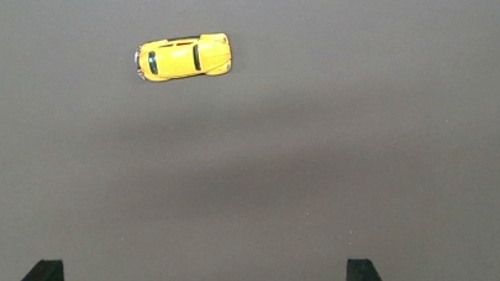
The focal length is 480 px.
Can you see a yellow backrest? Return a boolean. False
